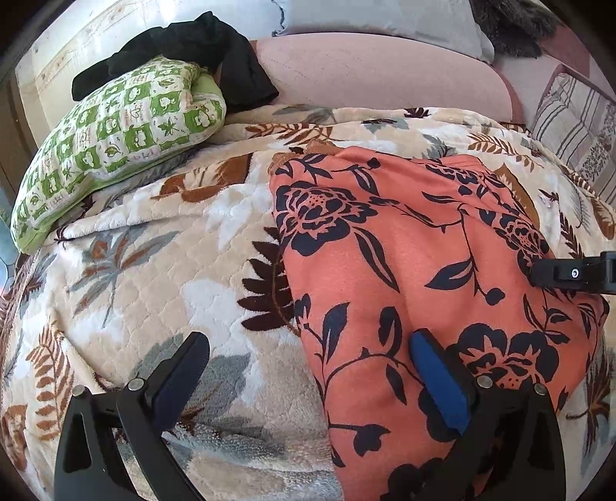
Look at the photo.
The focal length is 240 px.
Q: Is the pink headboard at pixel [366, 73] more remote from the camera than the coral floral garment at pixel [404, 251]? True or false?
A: true
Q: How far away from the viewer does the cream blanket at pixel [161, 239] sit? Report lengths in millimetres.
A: About 211 millimetres from the camera.
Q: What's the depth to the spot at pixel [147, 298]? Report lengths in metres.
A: Estimated at 0.167 metres.
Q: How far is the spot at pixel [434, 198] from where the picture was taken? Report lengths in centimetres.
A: 16.7 centimetres.
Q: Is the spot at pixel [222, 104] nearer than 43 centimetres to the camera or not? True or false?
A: true
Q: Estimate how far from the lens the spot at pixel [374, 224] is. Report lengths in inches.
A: 4.9 inches or so.
